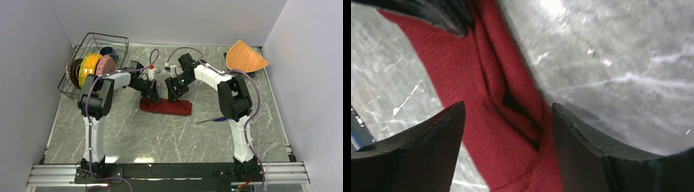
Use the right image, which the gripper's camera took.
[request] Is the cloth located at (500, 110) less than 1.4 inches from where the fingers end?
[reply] Yes
